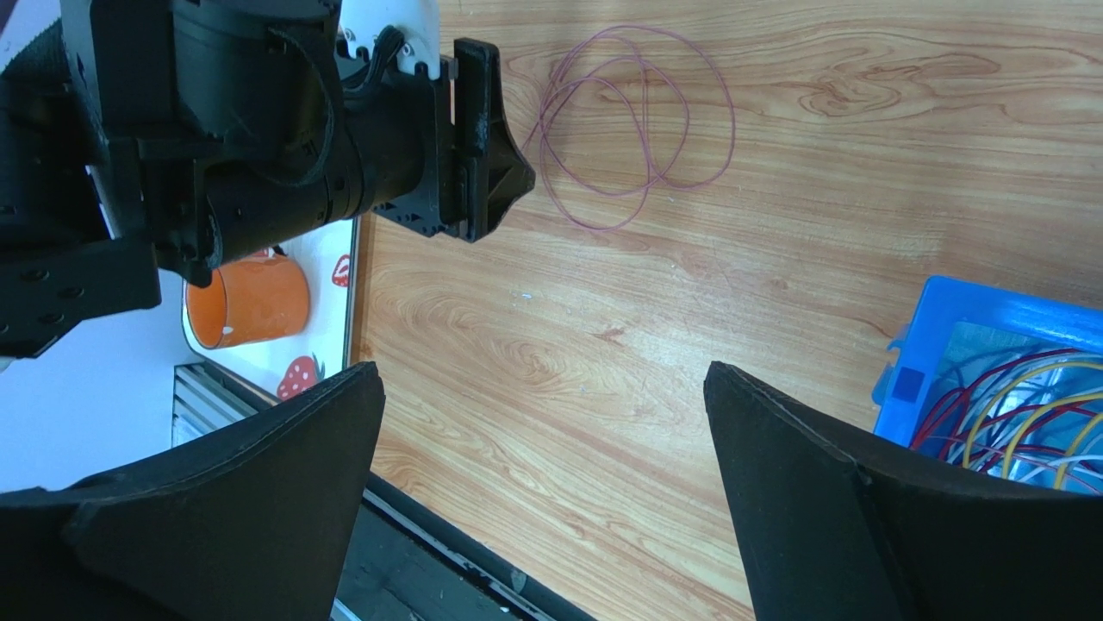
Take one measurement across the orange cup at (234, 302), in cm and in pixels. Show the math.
Physical size ≈ 11.9 cm
Endpoints: (188, 312), (308, 288)
Apparent size = √((308 − 188)² + (312 − 288)²) = 122 px
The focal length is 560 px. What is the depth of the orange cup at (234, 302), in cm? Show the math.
Depth = focal length × physical size / apparent size = 560 × 11.9 / 122 = 54.6 cm
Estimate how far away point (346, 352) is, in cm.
52.0
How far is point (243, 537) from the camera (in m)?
0.082
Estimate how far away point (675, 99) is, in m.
0.334
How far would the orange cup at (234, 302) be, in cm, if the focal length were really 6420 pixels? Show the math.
Depth = focal length × physical size / apparent size = 6420 × 11.9 / 122 = 626.2 cm
